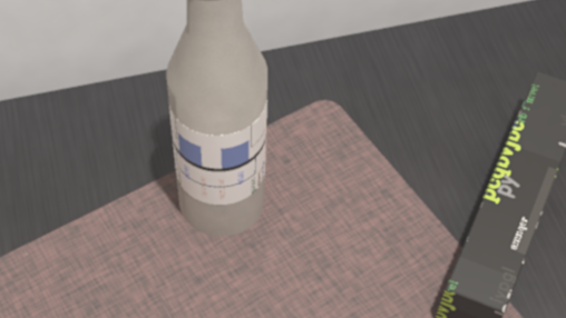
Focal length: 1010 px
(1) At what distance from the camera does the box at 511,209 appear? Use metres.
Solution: 0.66 meters
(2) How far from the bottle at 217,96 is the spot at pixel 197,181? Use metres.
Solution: 0.09 meters
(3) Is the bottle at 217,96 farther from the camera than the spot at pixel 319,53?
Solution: no
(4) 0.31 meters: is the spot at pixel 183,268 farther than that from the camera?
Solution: yes
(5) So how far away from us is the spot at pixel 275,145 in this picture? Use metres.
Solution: 0.74 meters
